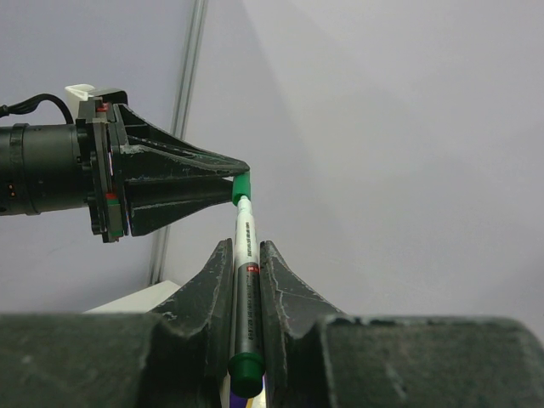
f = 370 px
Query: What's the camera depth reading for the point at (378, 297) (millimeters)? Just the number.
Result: 794
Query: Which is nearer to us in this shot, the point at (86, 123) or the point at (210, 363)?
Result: point at (210, 363)
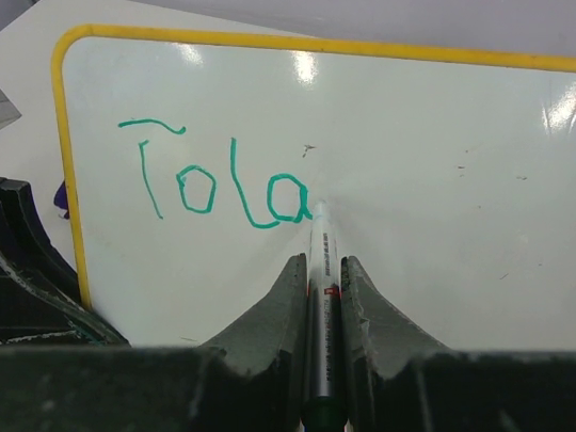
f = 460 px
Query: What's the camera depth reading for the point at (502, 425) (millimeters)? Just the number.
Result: 30
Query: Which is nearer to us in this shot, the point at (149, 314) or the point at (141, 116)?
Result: point at (141, 116)
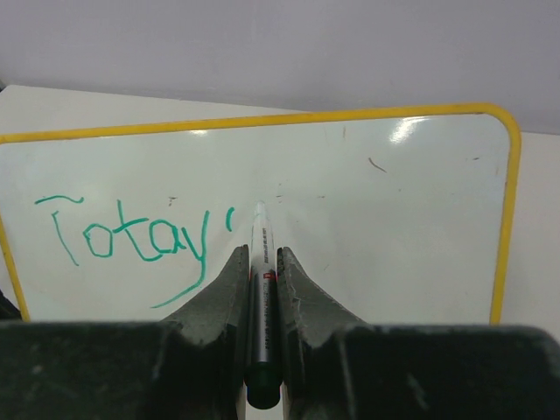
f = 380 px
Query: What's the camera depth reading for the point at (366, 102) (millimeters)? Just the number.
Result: 599
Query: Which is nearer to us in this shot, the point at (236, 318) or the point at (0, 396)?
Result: point at (0, 396)
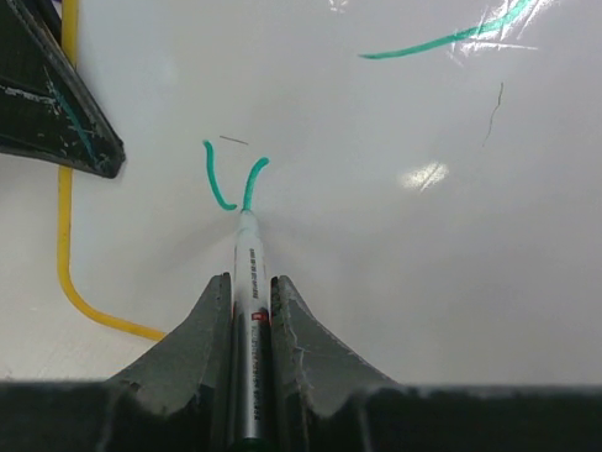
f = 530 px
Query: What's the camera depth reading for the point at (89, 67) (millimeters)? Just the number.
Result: 201
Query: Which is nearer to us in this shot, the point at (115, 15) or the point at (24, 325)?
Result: point at (115, 15)
